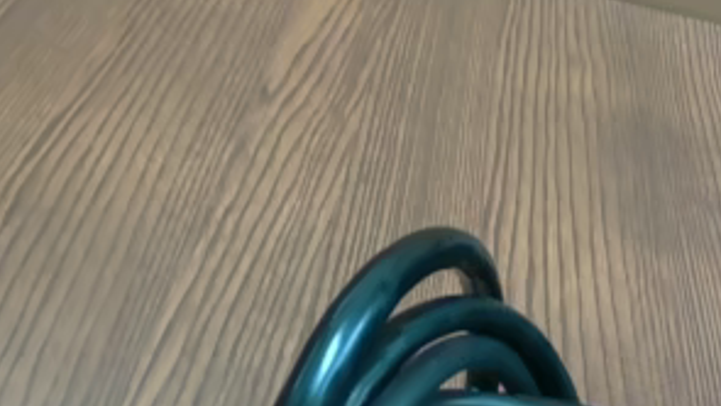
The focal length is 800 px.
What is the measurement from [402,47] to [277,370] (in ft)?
1.048

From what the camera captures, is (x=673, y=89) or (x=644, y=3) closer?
(x=673, y=89)

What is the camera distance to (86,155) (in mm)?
485

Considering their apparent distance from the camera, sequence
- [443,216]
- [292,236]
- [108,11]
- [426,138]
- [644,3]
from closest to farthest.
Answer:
[292,236] < [443,216] < [426,138] < [108,11] < [644,3]

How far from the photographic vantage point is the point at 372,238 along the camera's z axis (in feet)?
1.577

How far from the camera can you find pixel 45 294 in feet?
1.329

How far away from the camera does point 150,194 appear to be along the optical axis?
47.1 centimetres

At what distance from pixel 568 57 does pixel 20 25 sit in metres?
0.426

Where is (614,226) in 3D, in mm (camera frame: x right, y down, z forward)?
(162, 16, 529)

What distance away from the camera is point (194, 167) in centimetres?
49.5

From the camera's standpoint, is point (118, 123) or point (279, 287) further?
point (118, 123)

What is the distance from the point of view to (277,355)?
40.7cm

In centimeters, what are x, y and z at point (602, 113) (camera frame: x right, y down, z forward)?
(17.9, -6.6, 61.8)

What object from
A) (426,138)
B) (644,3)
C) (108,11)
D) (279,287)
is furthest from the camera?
(644,3)

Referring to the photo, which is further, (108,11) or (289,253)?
(108,11)

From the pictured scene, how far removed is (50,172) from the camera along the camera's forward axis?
1.536 feet

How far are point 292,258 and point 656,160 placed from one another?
289 millimetres

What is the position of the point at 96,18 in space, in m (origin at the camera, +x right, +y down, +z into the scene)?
(-0.200, -0.139, 0.592)

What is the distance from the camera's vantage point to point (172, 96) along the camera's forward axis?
21.31 inches

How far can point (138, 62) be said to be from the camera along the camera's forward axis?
561 mm

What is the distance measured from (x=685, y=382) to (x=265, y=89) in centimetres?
32.6

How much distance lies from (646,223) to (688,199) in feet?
0.158

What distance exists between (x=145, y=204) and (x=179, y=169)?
1.45 inches
